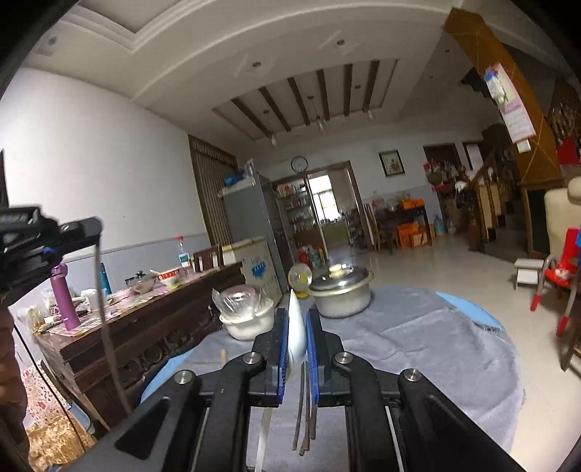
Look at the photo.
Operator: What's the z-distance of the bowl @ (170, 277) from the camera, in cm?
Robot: That's 88.7 cm.
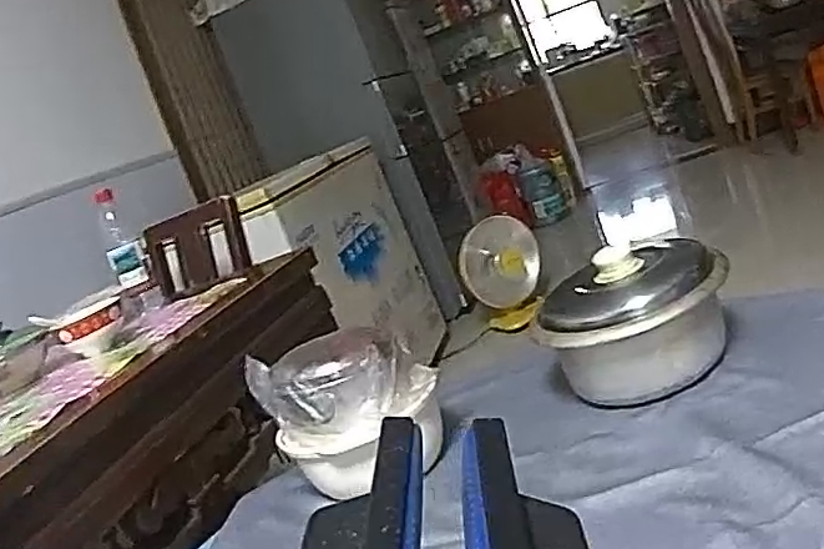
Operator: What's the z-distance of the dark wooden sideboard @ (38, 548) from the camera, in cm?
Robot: That's 60.2 cm.
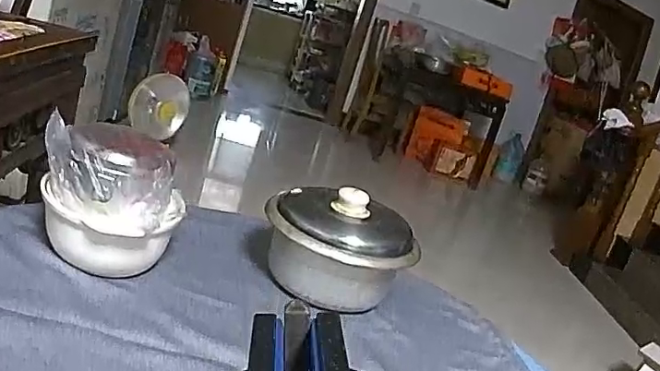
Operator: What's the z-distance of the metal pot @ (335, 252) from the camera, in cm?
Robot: That's 69.9 cm.
